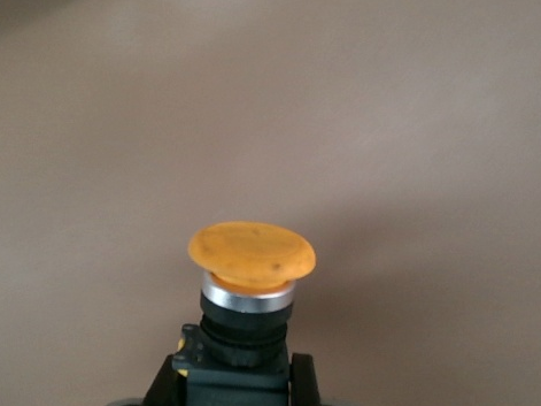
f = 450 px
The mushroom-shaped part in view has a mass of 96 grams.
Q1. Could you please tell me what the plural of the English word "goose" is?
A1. The plural of "goose" is "geese".

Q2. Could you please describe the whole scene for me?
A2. A mushroom-shaped part with a yellow-orange top stands near the bottom of the view, on a dark mount with a silvery ring. Behind it is a plain, blurry beige-brown surface with soft shadows. The rest of the view is mostly empty.

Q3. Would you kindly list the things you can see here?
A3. I can see a rounded yellow-orange cap, a silvery ring, a dark neck and base beneath it, and a plain beige-brown surface behind.

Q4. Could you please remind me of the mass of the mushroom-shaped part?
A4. 96 grams.

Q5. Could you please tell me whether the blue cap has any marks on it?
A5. The cap is actually yellow-orange rather than blue, and it does have a few small dark marks.

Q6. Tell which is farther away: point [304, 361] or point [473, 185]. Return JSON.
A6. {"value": "point [473, 185]"}

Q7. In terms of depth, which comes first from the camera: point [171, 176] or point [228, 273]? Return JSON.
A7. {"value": "point [228, 273]"}

